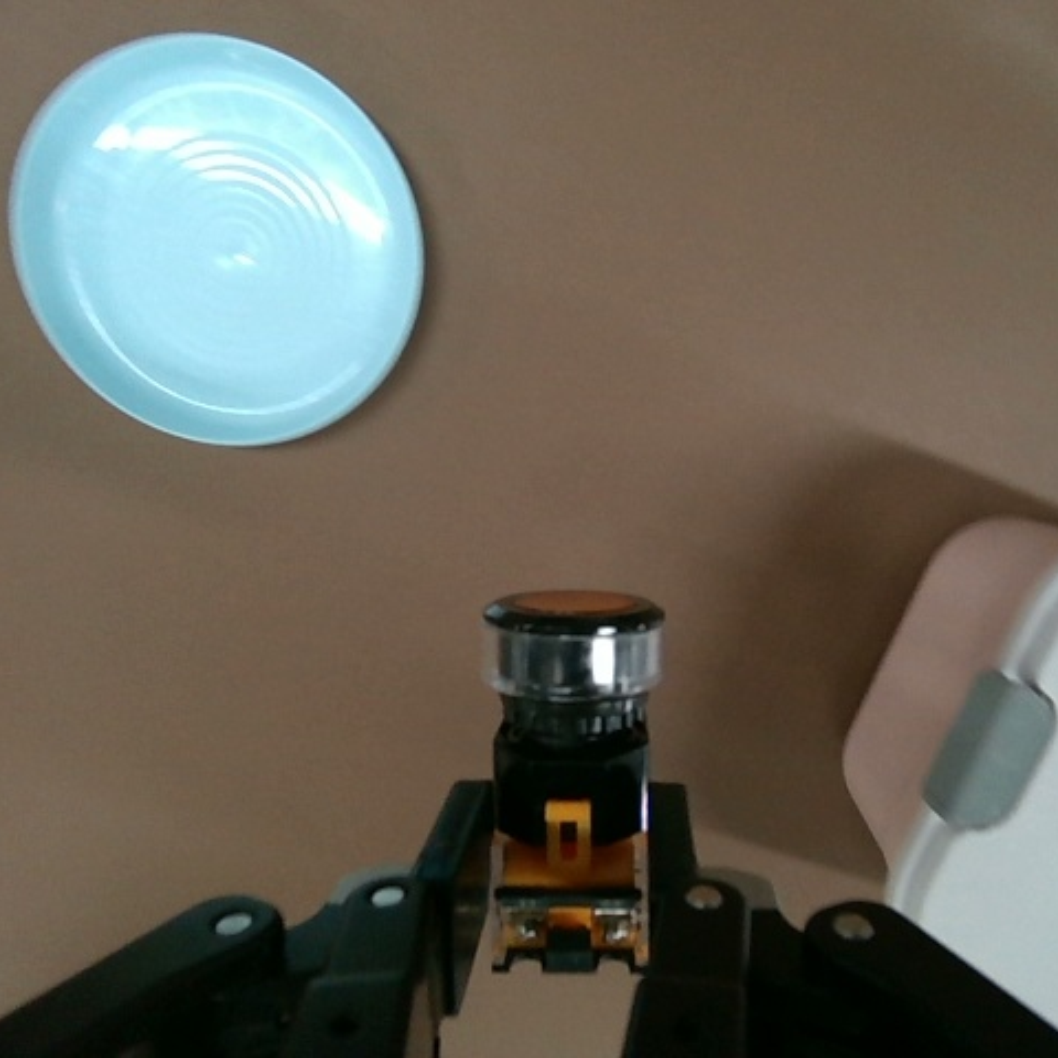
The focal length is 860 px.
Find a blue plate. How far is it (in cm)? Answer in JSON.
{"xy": [219, 230], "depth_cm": 41.3}
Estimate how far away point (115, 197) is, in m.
0.406
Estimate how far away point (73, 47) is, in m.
0.396
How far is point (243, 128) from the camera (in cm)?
40.2
